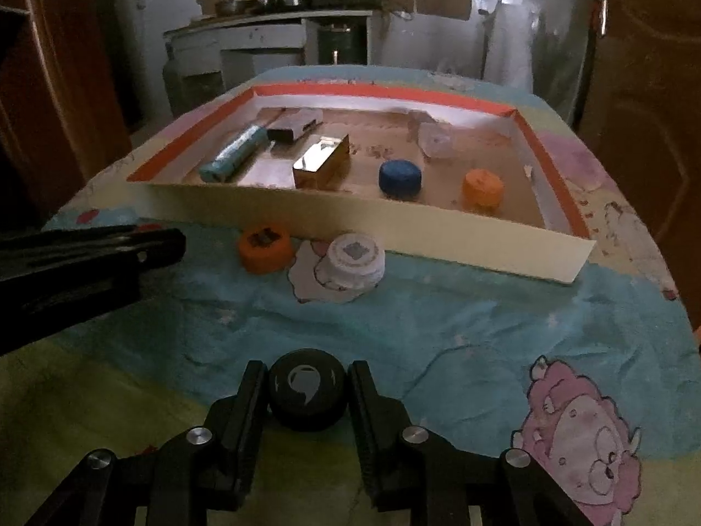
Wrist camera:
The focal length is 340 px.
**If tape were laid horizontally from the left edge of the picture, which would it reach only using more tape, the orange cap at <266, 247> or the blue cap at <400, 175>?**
The blue cap

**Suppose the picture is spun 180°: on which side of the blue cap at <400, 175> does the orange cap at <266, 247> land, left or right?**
Right

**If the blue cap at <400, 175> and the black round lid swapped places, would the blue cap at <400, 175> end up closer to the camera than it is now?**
Yes

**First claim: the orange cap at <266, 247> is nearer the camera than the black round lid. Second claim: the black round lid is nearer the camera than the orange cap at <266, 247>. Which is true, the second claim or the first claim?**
The second claim

